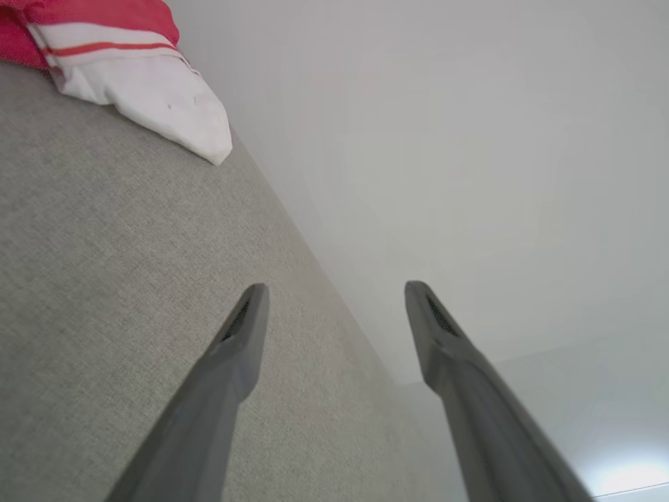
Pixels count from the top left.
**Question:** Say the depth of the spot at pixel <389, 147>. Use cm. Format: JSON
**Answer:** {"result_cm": 51.0}

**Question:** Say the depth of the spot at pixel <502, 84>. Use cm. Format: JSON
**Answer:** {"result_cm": 45.6}

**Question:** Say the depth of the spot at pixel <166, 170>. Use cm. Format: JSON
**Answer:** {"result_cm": 24.2}

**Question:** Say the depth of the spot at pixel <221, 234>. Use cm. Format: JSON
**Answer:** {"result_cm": 27.0}

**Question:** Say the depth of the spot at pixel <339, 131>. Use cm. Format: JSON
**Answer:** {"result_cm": 49.9}

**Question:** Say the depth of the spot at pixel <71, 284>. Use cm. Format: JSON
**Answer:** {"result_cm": 16.0}

